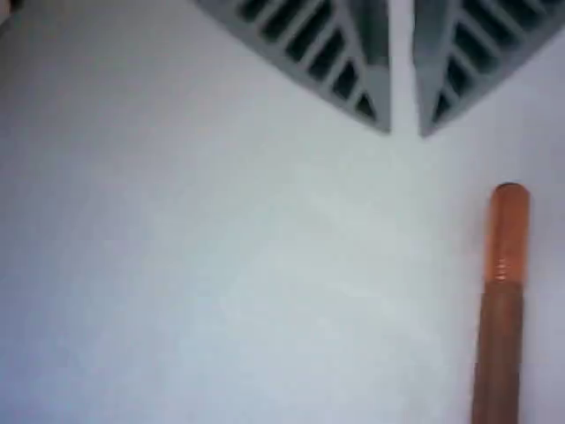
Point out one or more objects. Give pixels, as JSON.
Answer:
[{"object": "copper bolt", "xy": [502, 292]}]

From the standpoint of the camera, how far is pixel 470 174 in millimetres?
198

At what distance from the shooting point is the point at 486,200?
20.3cm
